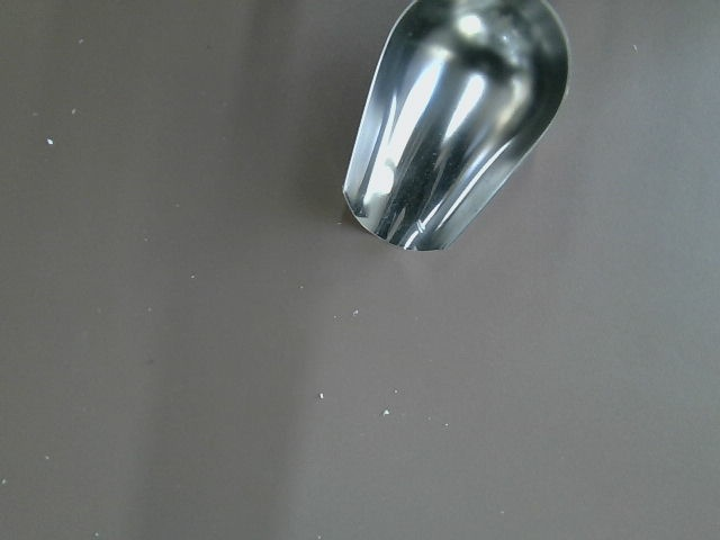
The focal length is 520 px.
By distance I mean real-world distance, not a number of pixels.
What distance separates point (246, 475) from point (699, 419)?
272mm

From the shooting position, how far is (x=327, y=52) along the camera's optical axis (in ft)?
1.008

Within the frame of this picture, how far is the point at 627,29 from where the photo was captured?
11.90 inches

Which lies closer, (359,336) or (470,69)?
(470,69)

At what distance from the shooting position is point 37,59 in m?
0.312

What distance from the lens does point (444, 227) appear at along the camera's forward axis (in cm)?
29.2

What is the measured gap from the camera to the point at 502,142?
0.286 metres

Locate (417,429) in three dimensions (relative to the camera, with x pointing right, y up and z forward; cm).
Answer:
(3.4, -9.6, 31.2)

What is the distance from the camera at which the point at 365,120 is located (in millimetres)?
281

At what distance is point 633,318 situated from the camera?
307mm

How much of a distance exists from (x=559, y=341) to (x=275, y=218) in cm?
18.4

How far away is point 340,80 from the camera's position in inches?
12.11

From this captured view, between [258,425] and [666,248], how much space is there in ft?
0.867

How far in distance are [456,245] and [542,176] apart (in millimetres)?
65

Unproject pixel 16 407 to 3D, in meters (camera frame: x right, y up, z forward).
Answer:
(-0.212, -0.086, 0.318)

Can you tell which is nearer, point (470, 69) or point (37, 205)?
point (470, 69)

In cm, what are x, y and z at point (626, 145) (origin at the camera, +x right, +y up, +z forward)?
(15.5, 7.2, 30.4)

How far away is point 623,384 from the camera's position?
308 mm

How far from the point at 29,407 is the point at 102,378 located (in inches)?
1.95

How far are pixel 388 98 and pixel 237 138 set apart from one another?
9.4 cm

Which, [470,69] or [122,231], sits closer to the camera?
[470,69]
